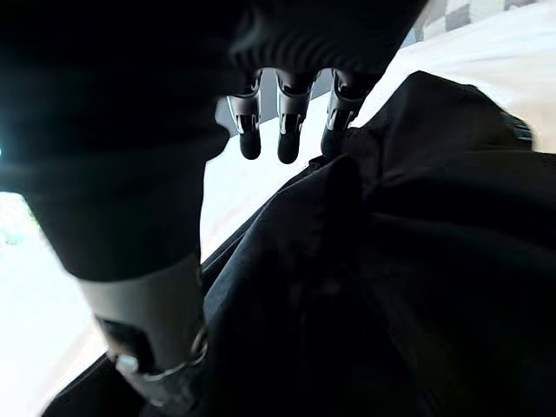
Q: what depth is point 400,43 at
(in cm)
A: 7.0 centimetres
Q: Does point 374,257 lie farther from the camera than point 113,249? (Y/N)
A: Y
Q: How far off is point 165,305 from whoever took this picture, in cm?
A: 7.0 centimetres
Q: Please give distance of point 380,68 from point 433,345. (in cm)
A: 12.4 centimetres
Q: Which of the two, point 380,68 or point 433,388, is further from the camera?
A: point 433,388
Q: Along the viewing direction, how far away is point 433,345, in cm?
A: 12.5 centimetres
